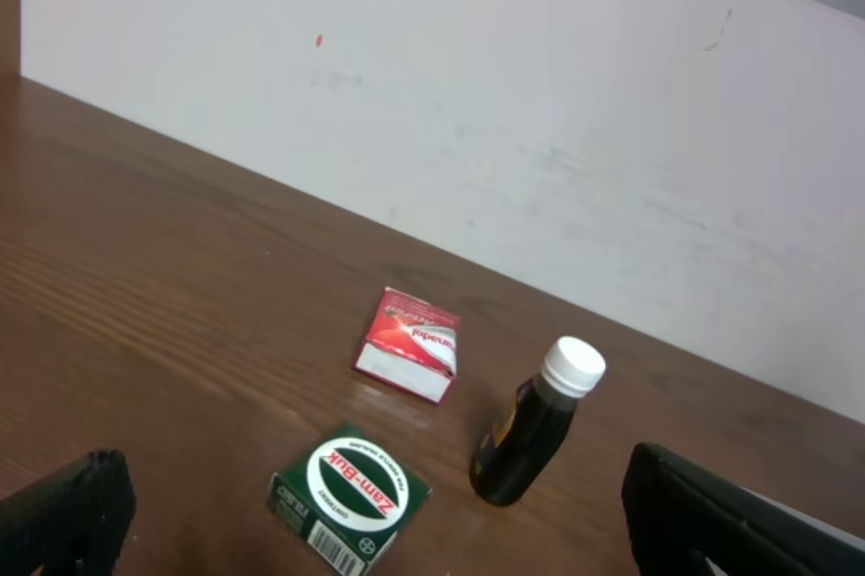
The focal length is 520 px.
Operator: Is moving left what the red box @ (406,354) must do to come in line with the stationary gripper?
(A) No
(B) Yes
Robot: B
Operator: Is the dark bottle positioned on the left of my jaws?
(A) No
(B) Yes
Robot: A
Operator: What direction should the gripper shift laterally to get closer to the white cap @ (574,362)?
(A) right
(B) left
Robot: A
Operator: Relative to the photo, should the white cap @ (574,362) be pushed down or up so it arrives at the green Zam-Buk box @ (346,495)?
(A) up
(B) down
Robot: B
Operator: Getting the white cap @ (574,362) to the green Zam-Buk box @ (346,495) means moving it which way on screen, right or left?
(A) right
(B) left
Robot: B
